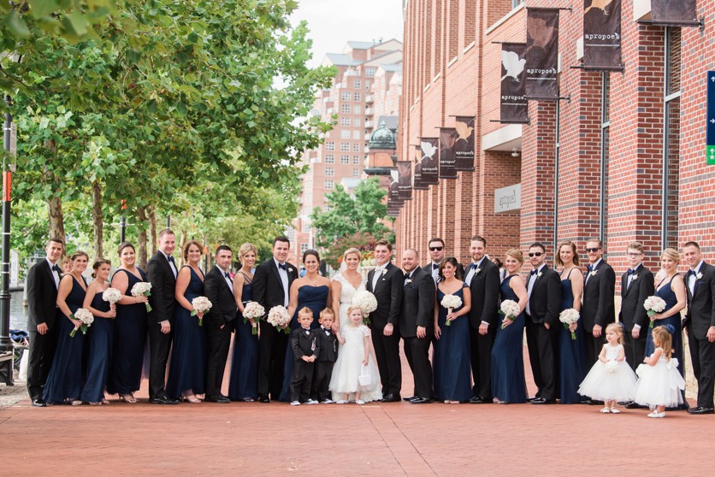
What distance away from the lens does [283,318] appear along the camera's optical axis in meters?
14.5

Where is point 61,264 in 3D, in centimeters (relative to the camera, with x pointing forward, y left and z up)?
(2887, 735, -65)

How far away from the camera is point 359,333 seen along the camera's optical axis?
14.8 metres

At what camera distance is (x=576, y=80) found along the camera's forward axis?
2206 centimetres

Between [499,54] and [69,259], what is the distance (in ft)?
57.8

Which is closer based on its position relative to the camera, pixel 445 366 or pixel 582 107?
pixel 445 366

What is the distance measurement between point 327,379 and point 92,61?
544 centimetres

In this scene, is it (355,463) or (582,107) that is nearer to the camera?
(355,463)

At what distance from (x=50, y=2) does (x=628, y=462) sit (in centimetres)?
640

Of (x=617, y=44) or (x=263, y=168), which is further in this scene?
(x=263, y=168)

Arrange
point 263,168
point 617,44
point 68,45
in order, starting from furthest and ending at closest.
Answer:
1. point 263,168
2. point 617,44
3. point 68,45

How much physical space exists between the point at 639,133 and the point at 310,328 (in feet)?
22.1

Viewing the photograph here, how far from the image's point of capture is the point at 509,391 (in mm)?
14794

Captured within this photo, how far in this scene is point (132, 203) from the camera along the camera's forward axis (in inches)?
934

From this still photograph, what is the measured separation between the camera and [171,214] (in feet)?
170

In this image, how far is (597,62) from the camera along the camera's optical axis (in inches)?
737

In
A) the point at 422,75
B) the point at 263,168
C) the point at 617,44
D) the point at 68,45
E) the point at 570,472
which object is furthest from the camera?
the point at 422,75

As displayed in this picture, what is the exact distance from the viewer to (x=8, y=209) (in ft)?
58.2

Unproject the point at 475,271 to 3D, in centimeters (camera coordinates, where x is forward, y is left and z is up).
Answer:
(1493, -153, -42)

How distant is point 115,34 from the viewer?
42.6 feet

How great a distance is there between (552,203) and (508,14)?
21.1 feet

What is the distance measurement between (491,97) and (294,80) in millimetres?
5376

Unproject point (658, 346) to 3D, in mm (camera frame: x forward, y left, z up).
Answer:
(13155, -3423, -1232)
